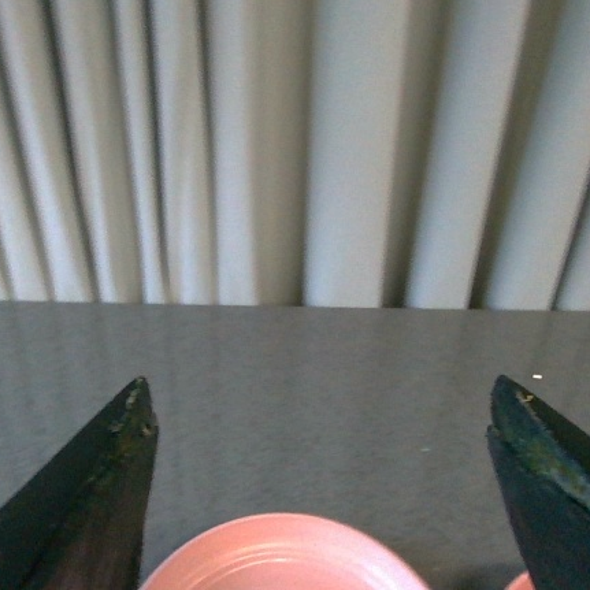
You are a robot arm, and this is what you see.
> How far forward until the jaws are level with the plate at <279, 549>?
Estimated 14.5 cm.
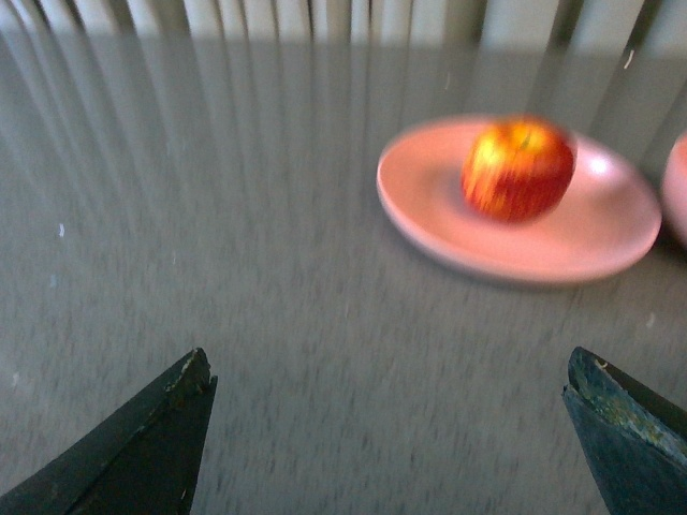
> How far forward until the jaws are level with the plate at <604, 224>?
Estimated 20.3 cm.
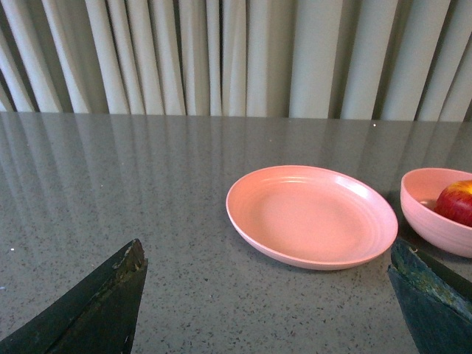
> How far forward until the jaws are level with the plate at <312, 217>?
Estimated 21.6 cm.
